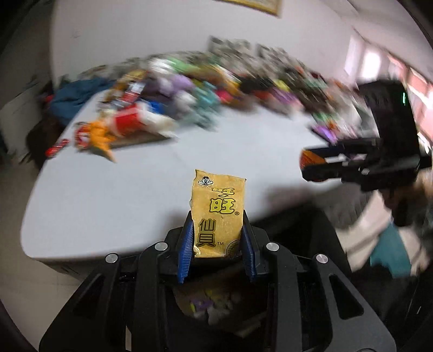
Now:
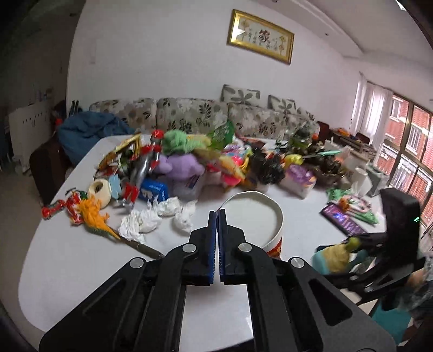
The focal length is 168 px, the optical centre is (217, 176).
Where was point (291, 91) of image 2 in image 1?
[281, 42]
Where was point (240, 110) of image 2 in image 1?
[230, 60]
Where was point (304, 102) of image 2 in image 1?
[295, 53]
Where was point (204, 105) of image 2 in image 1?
[193, 57]
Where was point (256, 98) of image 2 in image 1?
[245, 47]
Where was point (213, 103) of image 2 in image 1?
[201, 54]
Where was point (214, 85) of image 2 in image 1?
[201, 38]
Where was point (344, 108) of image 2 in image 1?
[338, 61]
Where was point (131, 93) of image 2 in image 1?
[119, 56]
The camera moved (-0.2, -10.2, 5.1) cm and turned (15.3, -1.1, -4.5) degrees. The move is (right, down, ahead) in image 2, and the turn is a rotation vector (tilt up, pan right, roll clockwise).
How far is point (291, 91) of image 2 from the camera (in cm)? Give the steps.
In image 1: (281, 42)
Lens distortion: too large to triangulate
Depth ≈ 206.4 cm
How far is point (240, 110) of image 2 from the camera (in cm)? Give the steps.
In image 1: (230, 60)
Lens distortion: too large to triangulate
Depth ≈ 187.4 cm
